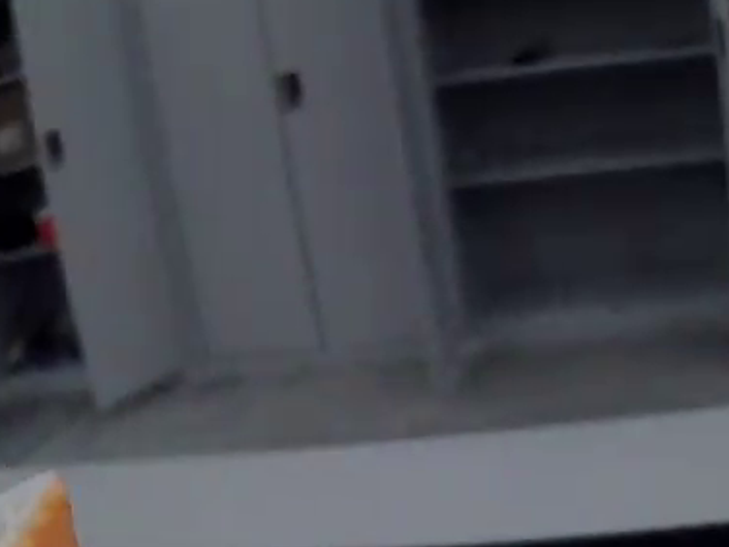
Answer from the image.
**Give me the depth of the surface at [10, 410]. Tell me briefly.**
About 4.05 m from the camera.

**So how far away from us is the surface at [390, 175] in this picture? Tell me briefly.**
Roughly 3.61 m.

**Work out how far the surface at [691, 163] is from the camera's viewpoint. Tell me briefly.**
Estimated at 3.67 m.

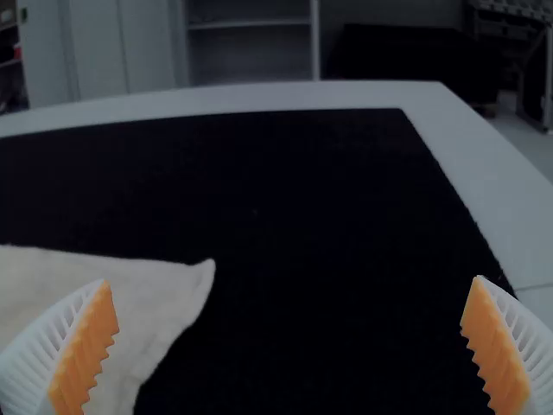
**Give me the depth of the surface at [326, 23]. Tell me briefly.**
About 3.76 m from the camera.

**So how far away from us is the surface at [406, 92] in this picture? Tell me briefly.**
Roughly 0.98 m.

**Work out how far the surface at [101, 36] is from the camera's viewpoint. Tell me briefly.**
Estimated at 3.30 m.

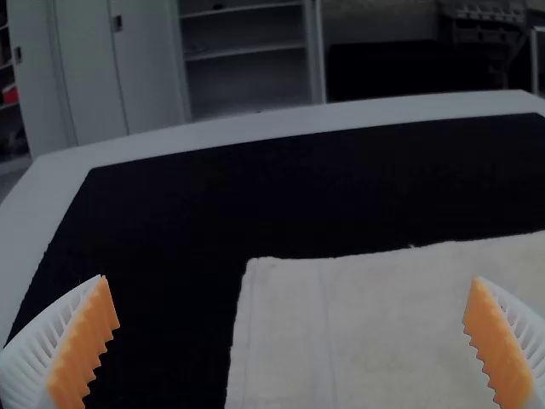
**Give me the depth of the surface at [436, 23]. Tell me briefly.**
About 3.97 m from the camera.

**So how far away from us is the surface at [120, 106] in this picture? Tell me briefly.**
Roughly 3.35 m.

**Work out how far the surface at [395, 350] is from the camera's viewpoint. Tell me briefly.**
Estimated at 0.36 m.

